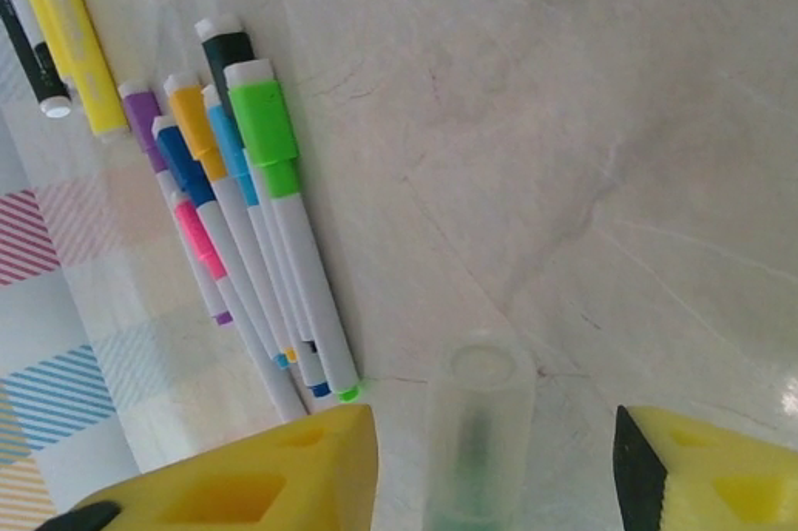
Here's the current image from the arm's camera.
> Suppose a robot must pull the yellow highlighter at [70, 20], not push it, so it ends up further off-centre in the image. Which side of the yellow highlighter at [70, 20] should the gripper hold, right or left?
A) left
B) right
A
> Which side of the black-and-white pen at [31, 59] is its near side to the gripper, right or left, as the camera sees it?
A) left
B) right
B
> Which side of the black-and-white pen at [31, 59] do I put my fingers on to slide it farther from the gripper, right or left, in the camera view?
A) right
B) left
A
